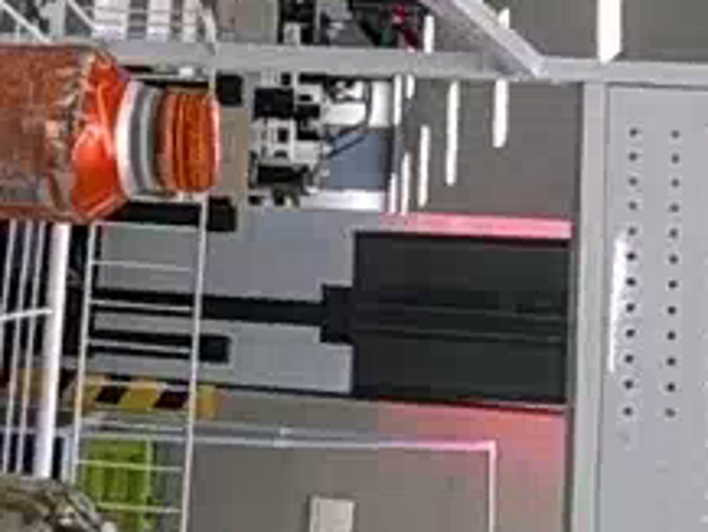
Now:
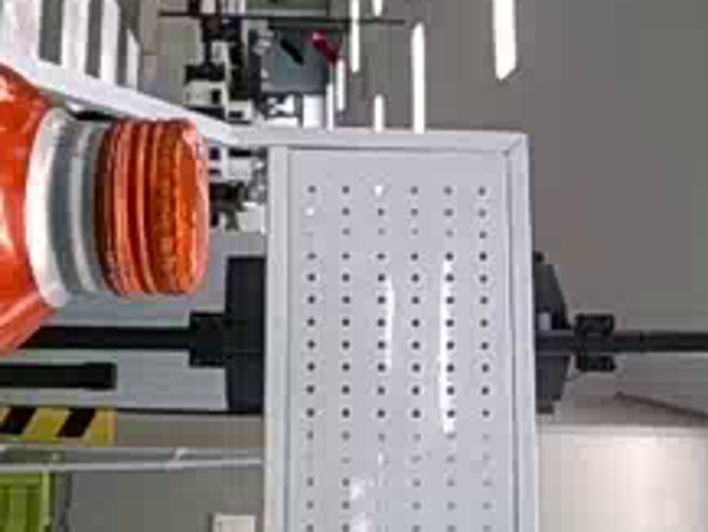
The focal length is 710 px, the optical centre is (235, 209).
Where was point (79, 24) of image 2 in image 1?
out of view
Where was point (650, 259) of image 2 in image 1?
out of view
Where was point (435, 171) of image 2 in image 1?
out of view
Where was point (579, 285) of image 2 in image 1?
hidden
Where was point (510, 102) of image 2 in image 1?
hidden
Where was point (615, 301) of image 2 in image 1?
out of view
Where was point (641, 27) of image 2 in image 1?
out of view
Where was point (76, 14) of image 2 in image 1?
out of view
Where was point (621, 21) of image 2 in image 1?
out of view
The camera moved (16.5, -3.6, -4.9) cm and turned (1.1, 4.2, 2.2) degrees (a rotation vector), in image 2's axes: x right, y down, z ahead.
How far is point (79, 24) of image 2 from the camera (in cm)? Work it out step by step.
Match in image 1: out of view, so can't triangulate
Depth ≈ 461.0 cm
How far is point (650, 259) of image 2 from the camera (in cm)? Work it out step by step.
Match in image 1: out of view, so can't triangulate
Depth ≈ 264.1 cm
